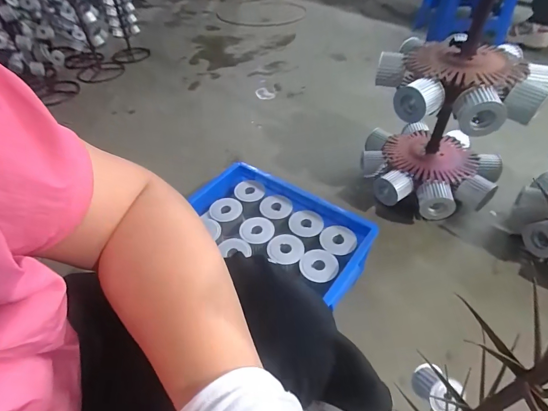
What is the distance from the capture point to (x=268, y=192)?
32.06 inches

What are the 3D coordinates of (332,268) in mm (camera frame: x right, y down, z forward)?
(116, 127, 666)

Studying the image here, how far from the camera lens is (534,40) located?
1449 mm

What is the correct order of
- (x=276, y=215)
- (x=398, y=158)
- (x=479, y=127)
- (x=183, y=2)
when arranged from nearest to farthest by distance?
(x=479, y=127), (x=276, y=215), (x=398, y=158), (x=183, y=2)

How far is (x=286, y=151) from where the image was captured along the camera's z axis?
1.33m

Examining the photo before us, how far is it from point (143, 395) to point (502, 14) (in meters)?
1.86

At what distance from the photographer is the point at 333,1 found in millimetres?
2227

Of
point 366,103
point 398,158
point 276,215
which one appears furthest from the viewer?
point 366,103

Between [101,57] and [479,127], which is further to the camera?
[101,57]

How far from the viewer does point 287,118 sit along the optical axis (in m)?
1.30

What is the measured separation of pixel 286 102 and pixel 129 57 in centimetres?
86.9

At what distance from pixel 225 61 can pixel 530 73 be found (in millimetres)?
1399

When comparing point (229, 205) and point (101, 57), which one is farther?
point (101, 57)

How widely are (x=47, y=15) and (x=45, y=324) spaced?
177.8cm

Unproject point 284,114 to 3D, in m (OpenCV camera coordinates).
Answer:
(0.043, -0.359, 1.313)

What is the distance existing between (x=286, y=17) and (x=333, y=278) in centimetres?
206.2

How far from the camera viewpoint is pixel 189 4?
2.18m

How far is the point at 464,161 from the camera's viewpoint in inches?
33.90

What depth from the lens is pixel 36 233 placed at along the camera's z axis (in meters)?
0.20

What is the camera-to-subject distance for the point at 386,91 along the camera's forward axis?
1213mm

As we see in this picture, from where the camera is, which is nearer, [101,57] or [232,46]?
[101,57]

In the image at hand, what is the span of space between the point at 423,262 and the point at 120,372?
28.87 inches

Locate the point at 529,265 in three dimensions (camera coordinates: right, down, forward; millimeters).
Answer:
(576, 135, 763)
